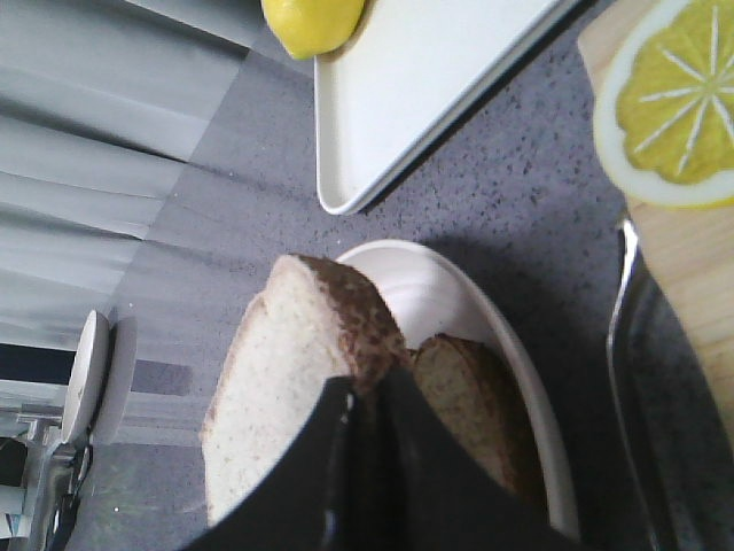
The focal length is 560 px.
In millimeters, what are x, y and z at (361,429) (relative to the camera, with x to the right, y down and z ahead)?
(0, 27, 93)

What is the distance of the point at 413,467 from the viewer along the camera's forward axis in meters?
0.079

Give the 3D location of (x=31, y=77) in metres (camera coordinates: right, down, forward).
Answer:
(-0.357, -0.199, 0.613)

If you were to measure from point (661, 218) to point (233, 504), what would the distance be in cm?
14.5

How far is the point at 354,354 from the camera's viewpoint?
116 millimetres

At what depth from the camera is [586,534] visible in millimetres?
148

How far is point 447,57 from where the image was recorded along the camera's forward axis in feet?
0.843

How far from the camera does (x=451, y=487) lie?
7.4cm

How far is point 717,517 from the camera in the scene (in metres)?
0.123

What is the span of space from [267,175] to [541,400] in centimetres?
34.7

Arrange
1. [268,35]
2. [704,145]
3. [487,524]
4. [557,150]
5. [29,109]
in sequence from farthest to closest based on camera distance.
1. [29,109]
2. [268,35]
3. [557,150]
4. [704,145]
5. [487,524]

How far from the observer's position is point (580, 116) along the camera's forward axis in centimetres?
18.5

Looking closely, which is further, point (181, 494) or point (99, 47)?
point (99, 47)

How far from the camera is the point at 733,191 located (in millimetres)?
120

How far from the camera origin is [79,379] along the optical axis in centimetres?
96.3

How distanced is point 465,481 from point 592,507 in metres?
0.093

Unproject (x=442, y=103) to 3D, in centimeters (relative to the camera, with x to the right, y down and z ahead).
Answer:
(3.5, -7.1, 25.2)

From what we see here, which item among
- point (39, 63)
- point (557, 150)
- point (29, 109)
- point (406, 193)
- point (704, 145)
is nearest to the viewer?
point (704, 145)

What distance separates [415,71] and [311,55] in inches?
3.95

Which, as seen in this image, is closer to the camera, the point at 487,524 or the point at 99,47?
the point at 487,524

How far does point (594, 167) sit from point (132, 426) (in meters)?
0.635

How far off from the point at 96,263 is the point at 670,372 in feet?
3.163

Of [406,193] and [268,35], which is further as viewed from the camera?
[268,35]
